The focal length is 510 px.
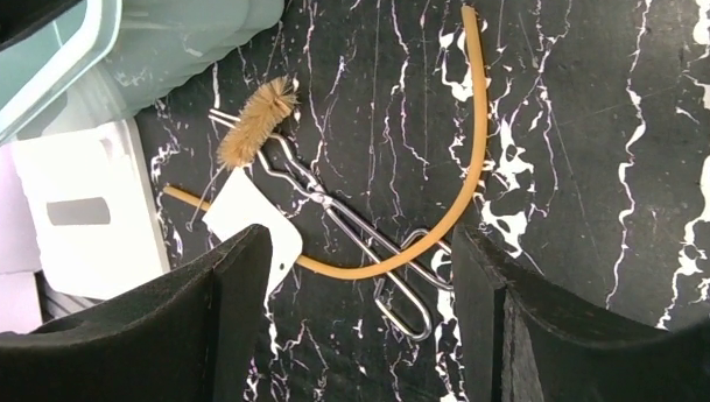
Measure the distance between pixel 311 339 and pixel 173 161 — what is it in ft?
0.70

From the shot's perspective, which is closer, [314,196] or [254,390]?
[314,196]

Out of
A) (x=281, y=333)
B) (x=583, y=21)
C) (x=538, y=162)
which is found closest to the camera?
(x=583, y=21)

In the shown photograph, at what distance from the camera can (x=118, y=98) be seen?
0.36 meters

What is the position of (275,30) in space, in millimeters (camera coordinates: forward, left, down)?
(364, 57, -124)

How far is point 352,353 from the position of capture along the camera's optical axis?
0.39 m

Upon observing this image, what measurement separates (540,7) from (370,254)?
0.627 ft

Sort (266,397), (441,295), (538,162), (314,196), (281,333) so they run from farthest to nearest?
1. (266,397)
2. (281,333)
3. (314,196)
4. (441,295)
5. (538,162)

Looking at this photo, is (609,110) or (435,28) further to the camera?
(435,28)

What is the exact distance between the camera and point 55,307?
2.495ft

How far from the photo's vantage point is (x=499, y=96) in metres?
0.27

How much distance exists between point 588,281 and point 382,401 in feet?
0.62

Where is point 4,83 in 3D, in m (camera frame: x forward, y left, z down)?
(0.414, 0.281, -0.095)

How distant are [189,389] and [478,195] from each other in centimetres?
23.2

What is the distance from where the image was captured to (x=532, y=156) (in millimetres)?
269

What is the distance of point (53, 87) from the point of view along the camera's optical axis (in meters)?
0.28

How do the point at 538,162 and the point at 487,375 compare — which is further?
the point at 538,162

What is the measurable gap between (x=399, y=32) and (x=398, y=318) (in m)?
0.19

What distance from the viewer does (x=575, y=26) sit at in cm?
23.9

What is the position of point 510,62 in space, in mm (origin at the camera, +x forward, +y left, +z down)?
(264, -84, -75)

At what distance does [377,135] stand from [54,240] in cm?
52.6

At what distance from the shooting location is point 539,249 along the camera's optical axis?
0.28m

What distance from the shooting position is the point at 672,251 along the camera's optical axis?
0.24 metres
